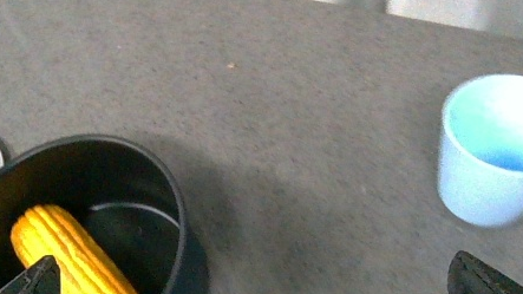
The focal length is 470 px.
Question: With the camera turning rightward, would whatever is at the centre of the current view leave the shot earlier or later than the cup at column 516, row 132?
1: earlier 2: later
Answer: 1

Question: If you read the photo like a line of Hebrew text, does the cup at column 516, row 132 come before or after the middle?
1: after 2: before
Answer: 2

